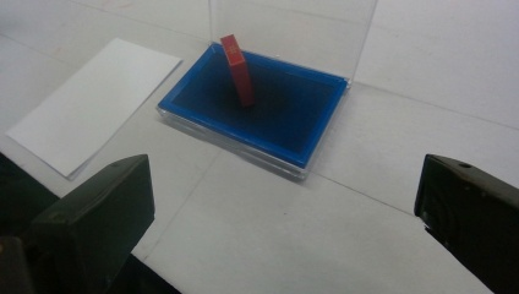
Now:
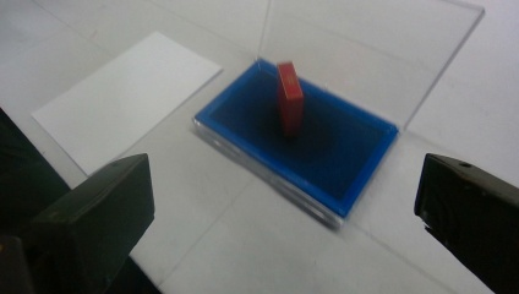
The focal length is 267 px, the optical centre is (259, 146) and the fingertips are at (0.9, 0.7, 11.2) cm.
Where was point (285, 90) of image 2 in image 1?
[228, 60]
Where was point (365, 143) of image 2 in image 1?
[317, 99]
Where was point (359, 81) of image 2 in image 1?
[307, 46]
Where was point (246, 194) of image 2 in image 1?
[215, 166]
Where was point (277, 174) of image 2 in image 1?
[240, 142]
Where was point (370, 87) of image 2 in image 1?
[318, 49]
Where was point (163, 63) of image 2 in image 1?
[125, 65]
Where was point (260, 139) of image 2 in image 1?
[220, 113]
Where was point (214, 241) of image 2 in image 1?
[191, 213]
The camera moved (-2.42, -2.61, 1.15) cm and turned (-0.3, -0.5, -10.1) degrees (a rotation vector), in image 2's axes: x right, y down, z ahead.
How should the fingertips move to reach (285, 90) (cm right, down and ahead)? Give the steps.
Same point in image 1: (228, 60)
Lens distortion: small
With the camera's turn undone = (228, 60) rotated by (0.3, 0.5, 10.1) degrees = (246, 55)
Shift in x = 246 − 285 = -39 px
Pixels from centre = 246 − 259 = -13 px
Depth = (focal length × move right − pixels from centre × move ahead) / shift = (267 × (-2.42) − (-13) × 1.15) / (-39) = (-646.14 − (-14.95)) / (-39) = -631.19 / (-39) = 16.2 cm
Right of the camera = (x − centre x) × depth / focal length = (285 − 259) × 16.2 / 267 = 1.6 cm
Down from the camera = (y − centre y) × depth / focal length = (90 − 146) × 16.2 / 267 = -3.4 cm
Offset = (right, down, depth) − fingertips = (1.6, -3.4, 16.2) − (0.9, 0.7, 11.2) = (0.7, -4.1, 5.0) cm
Between the fingers? no
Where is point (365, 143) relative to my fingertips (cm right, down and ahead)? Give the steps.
Same point in image 1: (317, 99)
Lens distortion: small
With the camera's turn undone = (317, 99) rotated by (0.3, 0.5, 10.1) degrees = (327, 109)
Shift in x = 327 − 365 = -38 px
Pixels from centre = 327 − 259 = 68 px
Depth = (focal length × move right − pixels from centre × move ahead) / shift = (267 × (-2.42) − 68 × 1.15) / (-38) = (-646.14 − 78.2) / (-38) = -724.34 / (-38) = 19.1 cm
Right of the camera = (x − centre x) × depth / focal length = (365 − 259) × 19.1 / 267 = 7.6 cm
Down from the camera = (y − centre y) × depth / focal length = (143 − 146) × 19.1 / 267 = -0.2 cm
Offset = (right, down, depth) − fingertips = (7.6, -0.2, 19.1) − (0.9, 0.7, 11.2) = (6.7, -0.9, 7.9) cm
Between the fingers? no
